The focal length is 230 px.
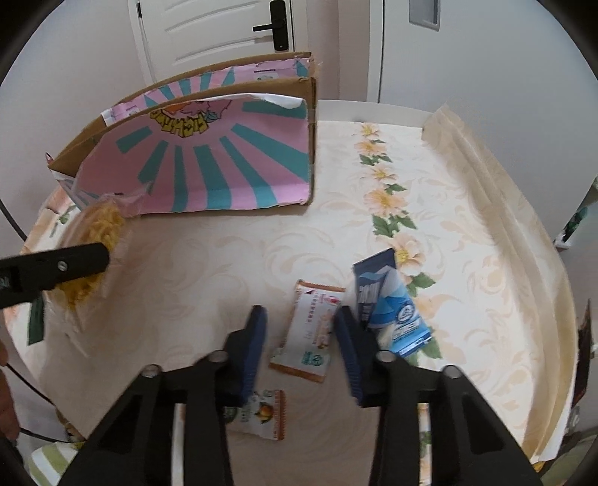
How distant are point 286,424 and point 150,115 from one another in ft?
0.654

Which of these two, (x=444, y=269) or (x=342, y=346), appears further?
(x=444, y=269)

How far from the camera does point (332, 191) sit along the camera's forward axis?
0.619 ft

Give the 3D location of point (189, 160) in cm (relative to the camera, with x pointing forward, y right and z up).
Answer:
(14.2, -7.9, 6.8)

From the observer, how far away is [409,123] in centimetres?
25.2

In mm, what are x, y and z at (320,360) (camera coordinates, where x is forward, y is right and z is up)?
(109, 11, -54)

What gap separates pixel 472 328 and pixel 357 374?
9.7 cm

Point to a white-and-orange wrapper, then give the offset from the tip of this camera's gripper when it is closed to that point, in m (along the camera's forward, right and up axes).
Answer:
(310, 332), offset (-0.013, 0.005, -0.004)

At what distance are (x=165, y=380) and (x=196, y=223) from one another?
0.135 m

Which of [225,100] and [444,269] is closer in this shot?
[225,100]

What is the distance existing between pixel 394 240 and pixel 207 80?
0.286 m

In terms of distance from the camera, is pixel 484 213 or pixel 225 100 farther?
pixel 484 213

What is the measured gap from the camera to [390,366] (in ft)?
0.227

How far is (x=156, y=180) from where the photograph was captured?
6.09 inches

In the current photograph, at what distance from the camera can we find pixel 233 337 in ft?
0.296

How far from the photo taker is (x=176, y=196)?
172 millimetres

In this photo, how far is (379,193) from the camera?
0.609 feet

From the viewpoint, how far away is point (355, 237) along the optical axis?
15.7 centimetres
